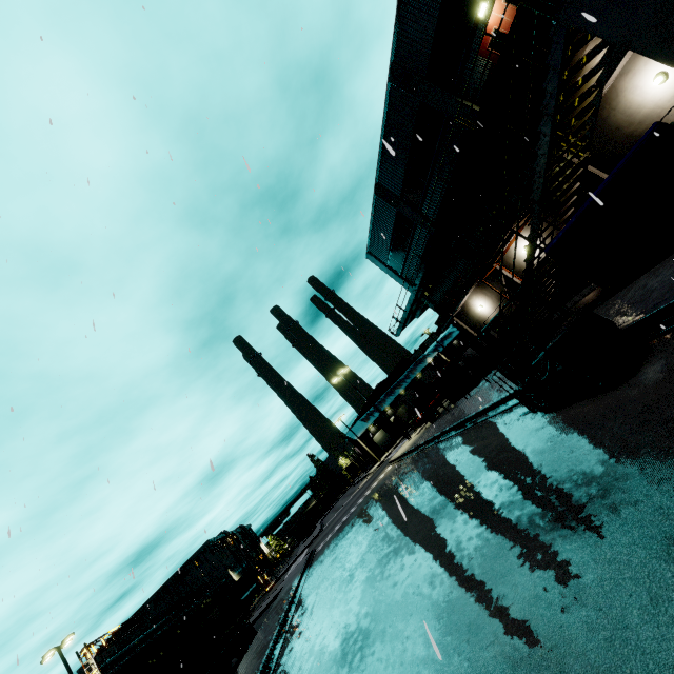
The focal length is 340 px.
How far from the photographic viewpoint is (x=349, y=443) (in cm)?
7506

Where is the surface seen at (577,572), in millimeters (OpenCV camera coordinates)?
(2390, 2338, 3348)

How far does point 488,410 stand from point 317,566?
16517 millimetres

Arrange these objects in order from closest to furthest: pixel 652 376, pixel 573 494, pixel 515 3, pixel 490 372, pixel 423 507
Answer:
pixel 573 494
pixel 652 376
pixel 423 507
pixel 515 3
pixel 490 372

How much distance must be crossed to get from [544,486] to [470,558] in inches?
65.6

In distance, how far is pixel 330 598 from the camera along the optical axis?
11.6 m

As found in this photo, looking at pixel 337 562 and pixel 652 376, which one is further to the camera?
pixel 337 562

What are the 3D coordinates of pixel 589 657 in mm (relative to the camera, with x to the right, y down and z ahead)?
(1953, 2483, 2609)

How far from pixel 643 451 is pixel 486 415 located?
915cm

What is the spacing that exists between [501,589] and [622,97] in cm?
1747

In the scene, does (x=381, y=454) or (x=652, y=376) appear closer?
(x=652, y=376)

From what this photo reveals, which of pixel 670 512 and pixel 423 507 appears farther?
pixel 423 507

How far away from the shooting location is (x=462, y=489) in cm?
847

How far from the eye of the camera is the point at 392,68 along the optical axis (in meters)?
18.6

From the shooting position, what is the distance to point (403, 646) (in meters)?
5.07

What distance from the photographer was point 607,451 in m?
4.50

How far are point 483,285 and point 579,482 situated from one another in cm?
2245

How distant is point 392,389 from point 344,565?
185ft

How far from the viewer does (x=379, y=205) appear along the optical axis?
27.4 metres

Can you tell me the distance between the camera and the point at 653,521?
3.06 m

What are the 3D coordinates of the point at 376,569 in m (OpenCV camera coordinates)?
(1.12, 6.57, 9.53)

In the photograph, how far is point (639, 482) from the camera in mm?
3562

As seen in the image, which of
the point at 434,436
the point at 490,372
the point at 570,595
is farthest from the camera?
the point at 490,372
